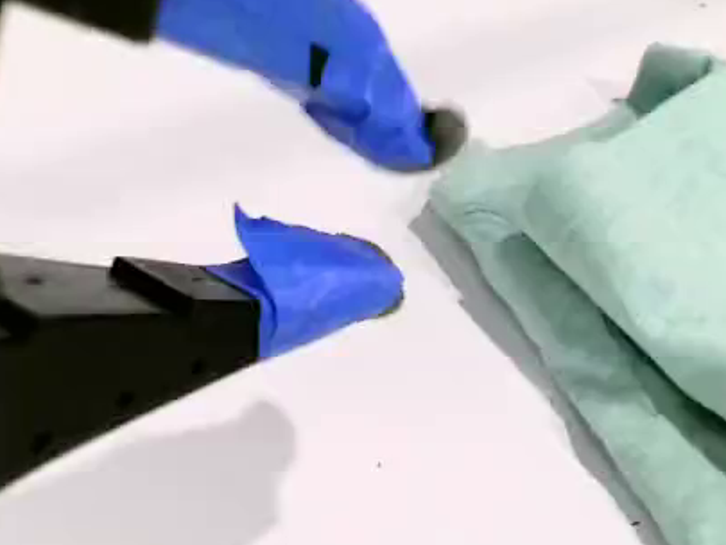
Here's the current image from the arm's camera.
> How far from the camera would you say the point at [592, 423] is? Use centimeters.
15.4
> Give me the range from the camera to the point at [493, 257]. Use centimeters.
18.2
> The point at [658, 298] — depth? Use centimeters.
15.4
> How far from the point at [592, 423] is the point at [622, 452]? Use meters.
0.009
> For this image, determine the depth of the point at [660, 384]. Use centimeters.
15.5
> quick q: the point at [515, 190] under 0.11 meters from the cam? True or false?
False.
